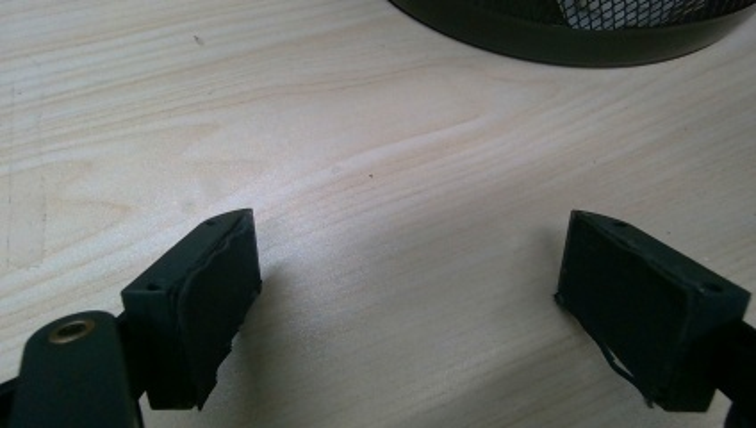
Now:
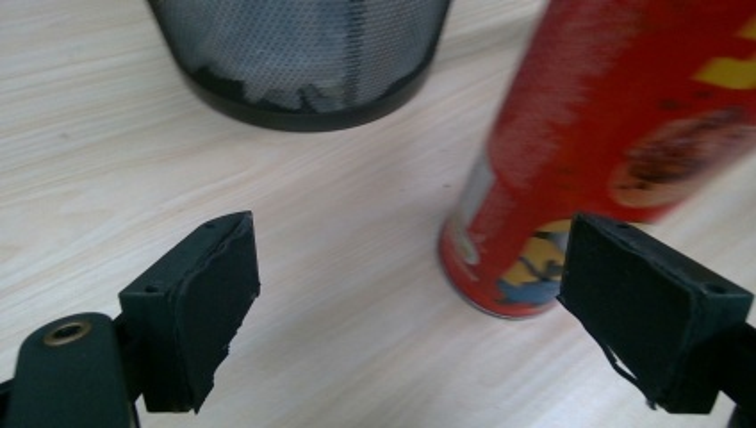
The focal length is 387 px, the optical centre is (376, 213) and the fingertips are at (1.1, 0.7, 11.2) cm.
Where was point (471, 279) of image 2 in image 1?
out of view
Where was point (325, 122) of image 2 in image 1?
[593, 49]
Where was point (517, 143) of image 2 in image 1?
out of view
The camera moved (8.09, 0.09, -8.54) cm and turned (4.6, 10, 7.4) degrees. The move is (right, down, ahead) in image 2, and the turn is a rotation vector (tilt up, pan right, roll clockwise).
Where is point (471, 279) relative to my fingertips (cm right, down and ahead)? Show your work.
Same point in image 1: out of view, so can't triangulate
Depth: about 17.9 cm
Right of the camera = (x - centre x) * depth / focal length = (471 - 376) * 17.9 / 387 = 4.4 cm
Down from the camera = (y - centre y) * depth / focal length = (279 - 213) * 17.9 / 387 = 3.1 cm
Offset = (right, down, depth) - fingertips = (4.4, 3.1, 17.9) - (1.1, 0.7, 11.2) = (3.3, 2.4, 6.7) cm
Between the fingers? no
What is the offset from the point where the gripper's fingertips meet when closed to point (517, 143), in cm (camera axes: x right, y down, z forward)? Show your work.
Same point in image 1: out of view, so can't triangulate
Depth: about 12.8 cm
Right of the camera = (x - centre x) * depth / focal length = (517 - 376) * 12.8 / 387 = 4.7 cm
Down from the camera = (y - centre y) * depth / focal length = (143 - 213) * 12.8 / 387 = -2.3 cm
Offset = (right, down, depth) - fingertips = (4.7, -2.3, 12.8) - (1.1, 0.7, 11.2) = (3.6, -3.0, 1.6) cm
Between the fingers? no
